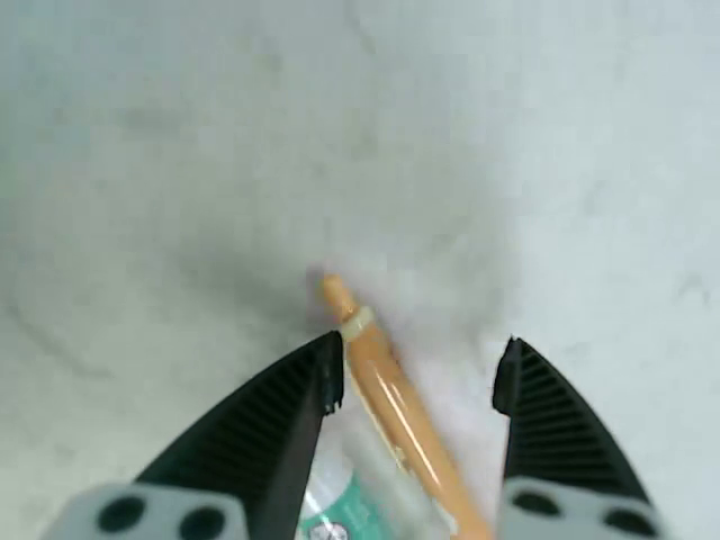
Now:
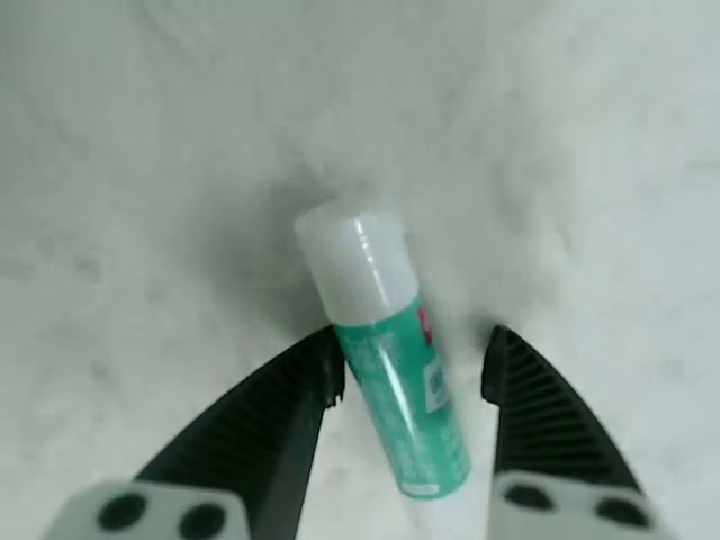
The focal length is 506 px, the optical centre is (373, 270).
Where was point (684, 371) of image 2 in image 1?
hidden
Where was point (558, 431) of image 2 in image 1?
on the gripper
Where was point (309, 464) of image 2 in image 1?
on the gripper
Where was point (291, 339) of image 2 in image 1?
hidden
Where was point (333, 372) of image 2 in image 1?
on the gripper
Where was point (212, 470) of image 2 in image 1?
on the gripper
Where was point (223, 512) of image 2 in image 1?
on the gripper
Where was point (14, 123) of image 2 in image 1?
out of view
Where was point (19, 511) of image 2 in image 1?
out of view
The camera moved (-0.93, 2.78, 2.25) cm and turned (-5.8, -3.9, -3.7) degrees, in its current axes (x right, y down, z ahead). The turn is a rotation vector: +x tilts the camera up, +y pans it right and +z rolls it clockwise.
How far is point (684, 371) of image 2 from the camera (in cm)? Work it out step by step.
Match in image 1: hidden, so can't triangulate
Depth by eye ≈ 15.8 cm
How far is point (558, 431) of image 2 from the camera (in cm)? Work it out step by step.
Match in image 1: it moves with the camera, so can't triangulate
Depth by eye ≈ 9.4 cm
